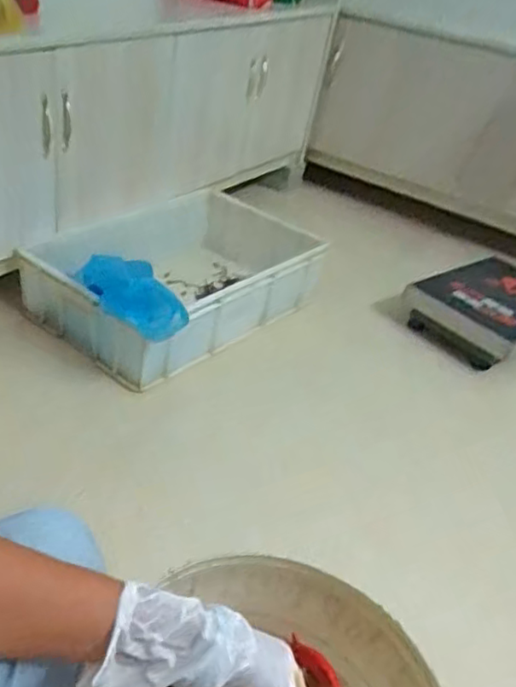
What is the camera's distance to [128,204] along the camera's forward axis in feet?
5.826

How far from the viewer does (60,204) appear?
5.433 feet

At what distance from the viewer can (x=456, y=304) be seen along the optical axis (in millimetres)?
1734

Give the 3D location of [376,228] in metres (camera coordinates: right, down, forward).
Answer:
(0.360, -0.346, 2.154)

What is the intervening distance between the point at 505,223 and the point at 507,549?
1296 millimetres

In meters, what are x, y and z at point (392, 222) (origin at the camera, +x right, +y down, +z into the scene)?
(0.425, -0.377, 2.240)

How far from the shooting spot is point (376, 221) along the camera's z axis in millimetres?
2222

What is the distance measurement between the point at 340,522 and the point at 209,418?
37.1 cm

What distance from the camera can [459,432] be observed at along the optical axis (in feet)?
4.705

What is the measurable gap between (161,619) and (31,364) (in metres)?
1.173

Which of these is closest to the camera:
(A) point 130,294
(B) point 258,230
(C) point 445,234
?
(A) point 130,294

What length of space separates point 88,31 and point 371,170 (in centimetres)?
117.1

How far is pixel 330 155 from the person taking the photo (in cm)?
232.6

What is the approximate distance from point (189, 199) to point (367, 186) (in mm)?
766

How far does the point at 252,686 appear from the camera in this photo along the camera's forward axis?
404mm

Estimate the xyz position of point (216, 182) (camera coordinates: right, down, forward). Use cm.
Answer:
(-14.2, -48.7, 206.1)

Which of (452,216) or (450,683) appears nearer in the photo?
(450,683)

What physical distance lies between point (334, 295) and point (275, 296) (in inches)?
6.09

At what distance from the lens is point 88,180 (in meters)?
1.639

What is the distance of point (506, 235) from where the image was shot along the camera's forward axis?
2223 mm

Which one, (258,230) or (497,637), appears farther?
(258,230)

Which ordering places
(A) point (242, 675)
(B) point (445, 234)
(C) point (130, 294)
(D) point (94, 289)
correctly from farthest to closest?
(B) point (445, 234)
(D) point (94, 289)
(C) point (130, 294)
(A) point (242, 675)

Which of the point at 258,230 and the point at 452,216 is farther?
the point at 452,216
